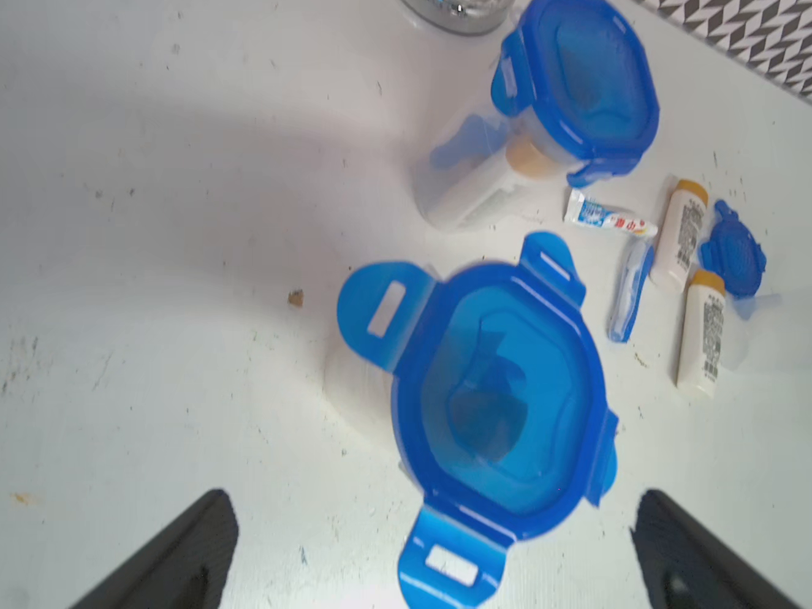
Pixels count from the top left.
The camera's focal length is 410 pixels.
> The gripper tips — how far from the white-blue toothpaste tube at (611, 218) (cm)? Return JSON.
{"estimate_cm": 35.1}
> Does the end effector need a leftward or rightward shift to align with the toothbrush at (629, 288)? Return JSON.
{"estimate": "right"}
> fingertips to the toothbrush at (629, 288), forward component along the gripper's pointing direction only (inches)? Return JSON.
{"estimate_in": 10.8}
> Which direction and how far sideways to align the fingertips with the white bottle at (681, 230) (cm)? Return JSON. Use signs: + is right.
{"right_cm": 26.0}
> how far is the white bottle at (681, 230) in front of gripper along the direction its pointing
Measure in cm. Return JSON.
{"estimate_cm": 31.8}
